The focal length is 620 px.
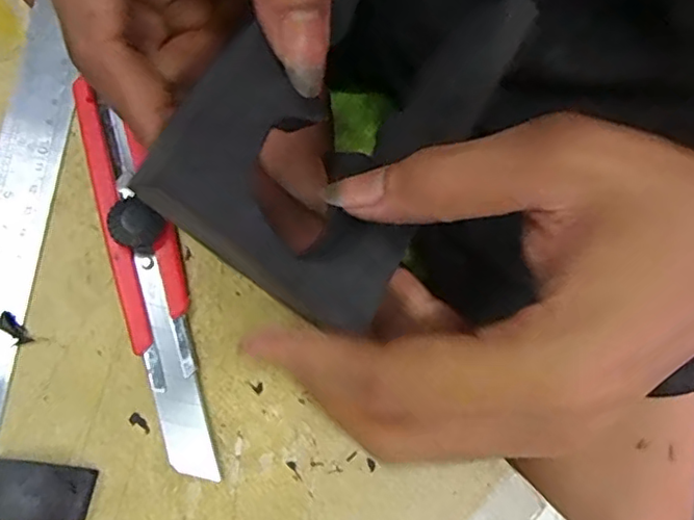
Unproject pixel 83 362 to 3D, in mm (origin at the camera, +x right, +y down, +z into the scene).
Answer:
(-109, 43, 253)

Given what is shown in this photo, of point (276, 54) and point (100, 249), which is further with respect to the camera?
point (100, 249)

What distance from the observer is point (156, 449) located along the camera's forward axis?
24.8cm

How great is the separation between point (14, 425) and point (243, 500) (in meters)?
0.10

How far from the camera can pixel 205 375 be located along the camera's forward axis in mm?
254

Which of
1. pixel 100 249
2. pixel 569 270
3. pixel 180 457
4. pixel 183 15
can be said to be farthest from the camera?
pixel 100 249

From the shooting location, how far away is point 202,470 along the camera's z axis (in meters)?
0.24

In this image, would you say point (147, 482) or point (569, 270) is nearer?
point (569, 270)

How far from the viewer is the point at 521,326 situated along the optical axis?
0.15 m

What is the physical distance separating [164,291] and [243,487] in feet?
0.28

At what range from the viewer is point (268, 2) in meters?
0.15

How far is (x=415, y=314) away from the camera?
0.725 feet

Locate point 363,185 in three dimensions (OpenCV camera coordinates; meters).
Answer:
(0.005, -0.022, 0.182)

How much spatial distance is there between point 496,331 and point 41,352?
19.3 cm

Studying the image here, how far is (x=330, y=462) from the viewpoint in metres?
0.25

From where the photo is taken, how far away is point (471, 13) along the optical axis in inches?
8.62

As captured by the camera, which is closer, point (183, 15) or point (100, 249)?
point (183, 15)

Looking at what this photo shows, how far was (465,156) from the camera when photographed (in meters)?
0.17

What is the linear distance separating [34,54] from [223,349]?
160 mm

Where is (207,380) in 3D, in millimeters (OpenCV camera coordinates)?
(-58, 50, 253)

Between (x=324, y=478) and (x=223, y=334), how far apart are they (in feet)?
0.24

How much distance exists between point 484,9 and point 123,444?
216mm

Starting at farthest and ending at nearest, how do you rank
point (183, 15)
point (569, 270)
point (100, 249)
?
point (100, 249) → point (183, 15) → point (569, 270)
